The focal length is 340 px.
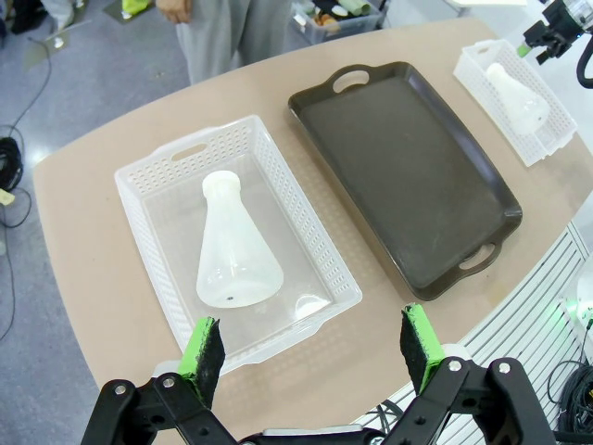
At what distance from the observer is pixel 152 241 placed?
42.5cm

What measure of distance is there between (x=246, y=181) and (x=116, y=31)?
200.7 cm

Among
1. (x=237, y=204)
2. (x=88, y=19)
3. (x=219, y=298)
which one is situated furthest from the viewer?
(x=88, y=19)

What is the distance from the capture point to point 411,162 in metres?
0.54

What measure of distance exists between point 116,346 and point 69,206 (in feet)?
0.76

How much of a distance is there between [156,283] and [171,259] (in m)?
0.09

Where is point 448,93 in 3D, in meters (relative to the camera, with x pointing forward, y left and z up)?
(0.618, -0.319, 0.280)

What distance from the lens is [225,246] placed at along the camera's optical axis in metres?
0.37

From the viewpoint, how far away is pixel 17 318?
1115 millimetres

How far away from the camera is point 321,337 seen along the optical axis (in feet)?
1.43

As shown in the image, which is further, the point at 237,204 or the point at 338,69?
the point at 338,69

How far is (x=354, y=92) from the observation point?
578 millimetres

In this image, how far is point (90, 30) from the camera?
169.0 centimetres

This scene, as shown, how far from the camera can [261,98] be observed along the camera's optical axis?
0.55 meters

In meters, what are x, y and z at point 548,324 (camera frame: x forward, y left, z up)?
(0.620, -0.605, -0.235)

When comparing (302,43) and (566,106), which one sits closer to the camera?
(566,106)

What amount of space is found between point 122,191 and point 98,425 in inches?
14.57

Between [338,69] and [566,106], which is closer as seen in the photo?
[338,69]

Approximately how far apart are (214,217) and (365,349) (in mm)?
267

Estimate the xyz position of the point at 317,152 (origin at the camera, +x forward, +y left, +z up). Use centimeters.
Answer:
(52.3, -3.3, 11.7)

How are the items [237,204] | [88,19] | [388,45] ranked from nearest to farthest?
[237,204], [388,45], [88,19]

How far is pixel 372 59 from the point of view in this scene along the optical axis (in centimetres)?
61.9

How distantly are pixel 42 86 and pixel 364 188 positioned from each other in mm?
2116
